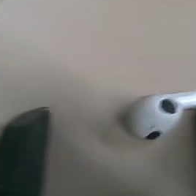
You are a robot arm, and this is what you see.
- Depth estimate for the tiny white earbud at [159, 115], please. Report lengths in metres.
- 0.094 metres.
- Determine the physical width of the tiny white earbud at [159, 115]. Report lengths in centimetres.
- 1.3 centimetres.
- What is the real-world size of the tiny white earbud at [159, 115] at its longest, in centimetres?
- 2.7 centimetres.
